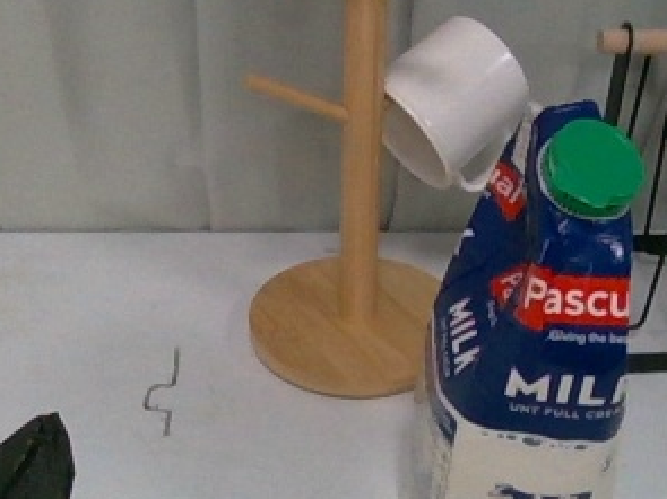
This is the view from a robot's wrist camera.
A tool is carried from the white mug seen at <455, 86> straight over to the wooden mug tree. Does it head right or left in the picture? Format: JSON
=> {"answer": "left"}
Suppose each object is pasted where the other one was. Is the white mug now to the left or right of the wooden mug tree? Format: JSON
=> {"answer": "left"}
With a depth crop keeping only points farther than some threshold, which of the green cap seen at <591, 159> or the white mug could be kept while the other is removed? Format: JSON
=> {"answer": "the white mug"}
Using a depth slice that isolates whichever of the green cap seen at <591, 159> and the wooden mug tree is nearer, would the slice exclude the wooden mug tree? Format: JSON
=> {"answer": "yes"}
